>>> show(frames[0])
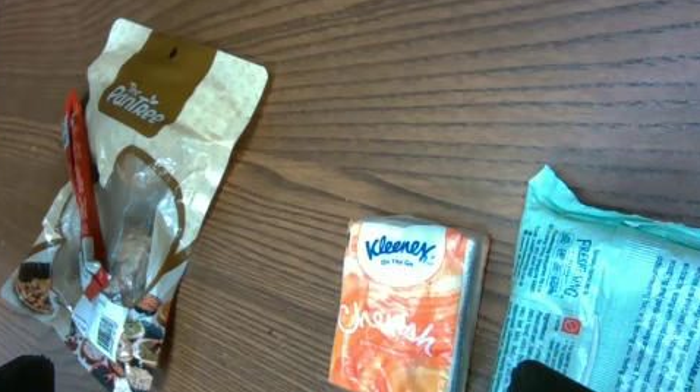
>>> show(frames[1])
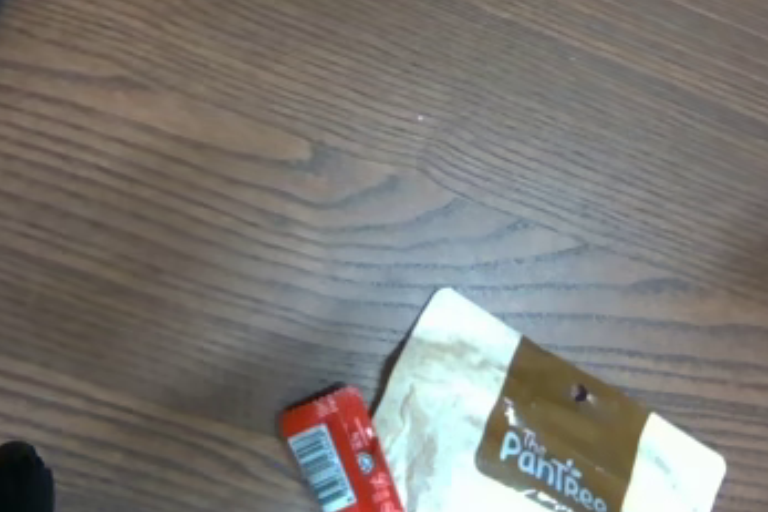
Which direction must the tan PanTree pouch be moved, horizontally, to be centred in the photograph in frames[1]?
left
